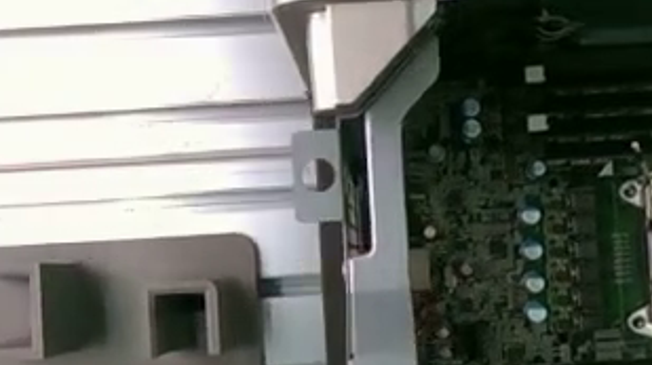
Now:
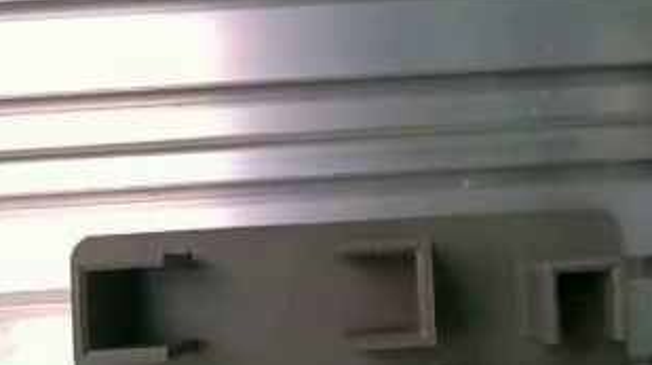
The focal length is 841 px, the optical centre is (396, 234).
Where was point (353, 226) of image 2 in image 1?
[13, 250]
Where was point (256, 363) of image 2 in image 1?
out of view
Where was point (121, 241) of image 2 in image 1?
out of view
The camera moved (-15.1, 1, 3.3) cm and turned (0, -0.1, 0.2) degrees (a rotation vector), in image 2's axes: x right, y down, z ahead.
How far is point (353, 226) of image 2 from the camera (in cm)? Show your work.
In image 1: (13, 250)
Lens distortion: small
With the camera's turn undone = (13, 250) rotated by (0, 0.1, -0.2) degrees = (15, 251)
Parallax in x = 15 - 353 = -338 px
Pixels from centre = 15 - 396 = -381 px
Depth = (focal length × move right - pixels from centre × move ahead) / parallax = (841 × (-15.1) - (-381) × 3.3) / (-338) = (-12699.1 - (-1257.3)) / (-338) = -11441.8 / (-338) = 33.9 cm
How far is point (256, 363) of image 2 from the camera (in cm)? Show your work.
In image 1: out of view, so can't triangulate
Depth ≈ 33.1 cm
